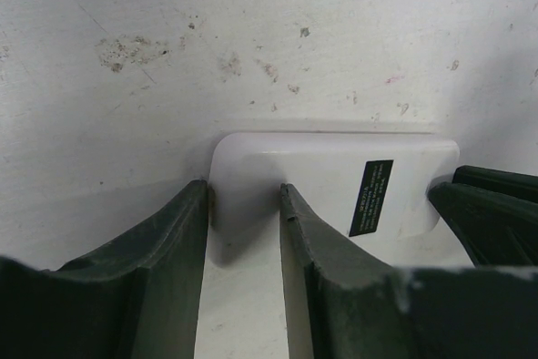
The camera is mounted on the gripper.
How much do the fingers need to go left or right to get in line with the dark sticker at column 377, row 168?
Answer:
5.6cm right
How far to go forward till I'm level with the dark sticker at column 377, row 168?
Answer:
2.0cm
